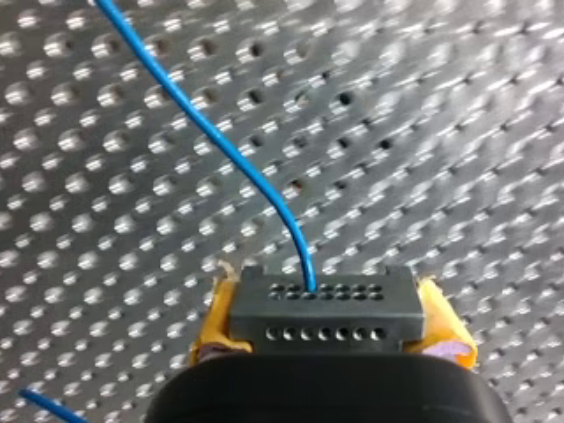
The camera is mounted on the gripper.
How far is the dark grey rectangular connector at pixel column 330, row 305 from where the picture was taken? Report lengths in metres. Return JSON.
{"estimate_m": 0.114}
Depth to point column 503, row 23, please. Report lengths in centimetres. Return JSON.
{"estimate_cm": 21.5}
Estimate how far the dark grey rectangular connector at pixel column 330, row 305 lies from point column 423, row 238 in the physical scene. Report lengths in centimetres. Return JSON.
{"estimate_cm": 15.2}
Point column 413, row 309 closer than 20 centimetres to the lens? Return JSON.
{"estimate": true}
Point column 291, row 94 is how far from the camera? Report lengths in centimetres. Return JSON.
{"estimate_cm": 23.3}
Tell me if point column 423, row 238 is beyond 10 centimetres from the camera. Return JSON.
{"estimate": true}
